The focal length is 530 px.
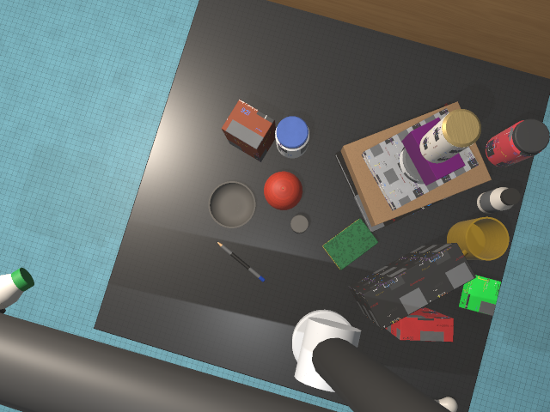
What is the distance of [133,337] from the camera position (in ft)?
3.414

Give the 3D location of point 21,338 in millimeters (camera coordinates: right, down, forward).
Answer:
(-212, 111, 451)

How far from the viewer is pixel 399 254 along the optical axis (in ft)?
3.407

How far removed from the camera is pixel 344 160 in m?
1.035

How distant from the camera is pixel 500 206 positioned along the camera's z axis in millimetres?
953

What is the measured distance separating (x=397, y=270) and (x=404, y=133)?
25.5cm

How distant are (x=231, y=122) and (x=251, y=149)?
0.217 ft

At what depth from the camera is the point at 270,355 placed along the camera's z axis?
102.9 cm

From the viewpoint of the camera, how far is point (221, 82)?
3.549ft

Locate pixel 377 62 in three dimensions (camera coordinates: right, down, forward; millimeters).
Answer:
(207, -291, 1075)

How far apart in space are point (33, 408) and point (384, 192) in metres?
0.688

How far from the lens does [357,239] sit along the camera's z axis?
3.333 ft

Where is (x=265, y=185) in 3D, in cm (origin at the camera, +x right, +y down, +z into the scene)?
(-1.7, -3.8, 100.9)

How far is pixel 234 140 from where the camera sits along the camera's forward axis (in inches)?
38.84

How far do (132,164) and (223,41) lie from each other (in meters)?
0.830

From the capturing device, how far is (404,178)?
3.128 feet

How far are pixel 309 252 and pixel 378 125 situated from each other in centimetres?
28.8

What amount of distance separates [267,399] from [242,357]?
63.1 cm
